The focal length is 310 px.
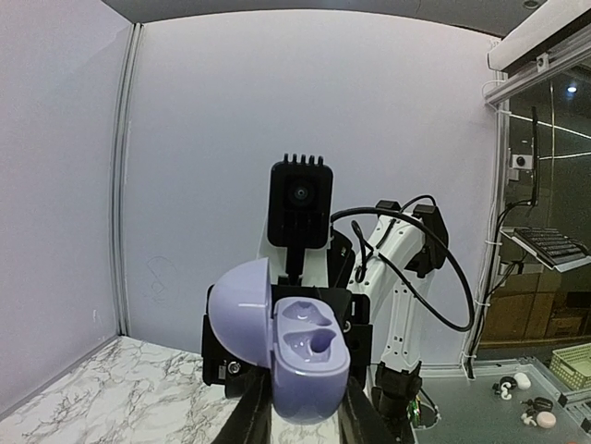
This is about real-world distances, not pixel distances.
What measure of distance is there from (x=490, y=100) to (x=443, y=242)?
1.546 feet

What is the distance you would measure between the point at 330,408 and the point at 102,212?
87.9 cm

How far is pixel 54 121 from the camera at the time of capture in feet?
1.734

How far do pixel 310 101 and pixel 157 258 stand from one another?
0.586 meters

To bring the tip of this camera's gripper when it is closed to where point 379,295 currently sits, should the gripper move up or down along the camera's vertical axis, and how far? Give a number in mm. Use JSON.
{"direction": "down", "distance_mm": 25}

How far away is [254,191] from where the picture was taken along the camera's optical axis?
753mm

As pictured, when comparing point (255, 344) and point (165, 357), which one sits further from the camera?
point (165, 357)

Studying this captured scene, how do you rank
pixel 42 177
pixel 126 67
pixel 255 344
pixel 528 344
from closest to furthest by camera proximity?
pixel 255 344 → pixel 42 177 → pixel 126 67 → pixel 528 344

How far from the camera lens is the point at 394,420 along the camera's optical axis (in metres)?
0.523

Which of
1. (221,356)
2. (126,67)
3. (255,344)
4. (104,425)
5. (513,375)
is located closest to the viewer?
(255,344)

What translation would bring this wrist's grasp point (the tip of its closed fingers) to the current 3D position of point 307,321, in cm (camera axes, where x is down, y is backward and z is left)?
(-2.3, -0.4, -0.1)

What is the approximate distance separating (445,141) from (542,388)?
70.0 centimetres

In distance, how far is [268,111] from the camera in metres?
0.725

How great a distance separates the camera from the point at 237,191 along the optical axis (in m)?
0.758

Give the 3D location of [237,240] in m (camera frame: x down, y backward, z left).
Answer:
(0.032, -0.773, 0.160)

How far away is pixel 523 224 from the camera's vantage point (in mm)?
655

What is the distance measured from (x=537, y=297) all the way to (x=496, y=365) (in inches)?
88.29

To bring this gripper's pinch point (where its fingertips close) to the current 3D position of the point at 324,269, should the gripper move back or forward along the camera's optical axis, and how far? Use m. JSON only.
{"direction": "forward", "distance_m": 0.108}

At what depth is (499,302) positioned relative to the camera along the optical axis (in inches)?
91.14

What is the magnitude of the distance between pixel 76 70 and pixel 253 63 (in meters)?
0.456

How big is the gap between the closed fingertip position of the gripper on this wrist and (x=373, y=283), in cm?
25.8

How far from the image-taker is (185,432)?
0.467 metres

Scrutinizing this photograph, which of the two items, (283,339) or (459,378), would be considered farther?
(459,378)

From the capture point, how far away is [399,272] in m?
0.368

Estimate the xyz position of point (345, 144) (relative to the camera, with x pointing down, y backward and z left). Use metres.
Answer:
(-0.196, -0.714, -0.105)

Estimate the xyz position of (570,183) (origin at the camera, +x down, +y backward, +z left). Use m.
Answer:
(-0.319, -1.644, -1.927)
